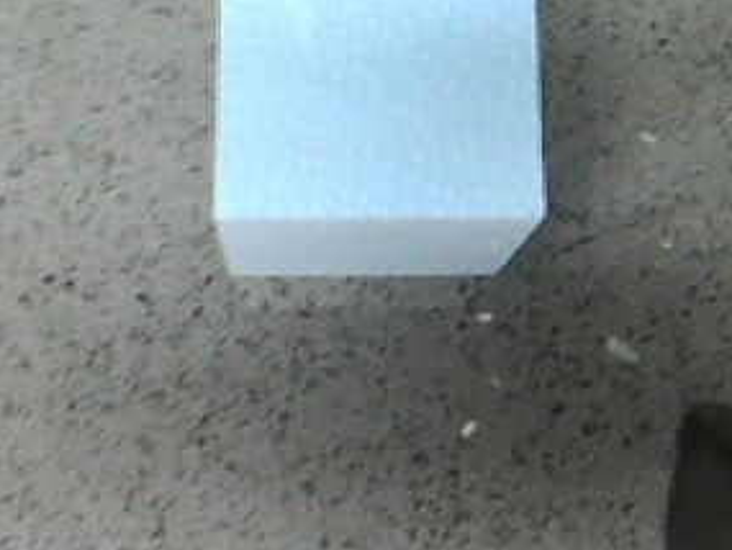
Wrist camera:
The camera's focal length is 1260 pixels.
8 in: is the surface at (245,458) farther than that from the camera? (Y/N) Y.
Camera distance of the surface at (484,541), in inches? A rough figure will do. About 11 in from the camera.
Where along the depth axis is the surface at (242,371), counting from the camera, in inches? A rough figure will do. The camera is 11 in from the surface at (242,371).
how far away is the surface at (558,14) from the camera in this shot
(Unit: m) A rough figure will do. 0.30 m.
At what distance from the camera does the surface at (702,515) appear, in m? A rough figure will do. I'd say 0.11 m.
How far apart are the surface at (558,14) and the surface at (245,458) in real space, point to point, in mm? Estimated: 126 mm.
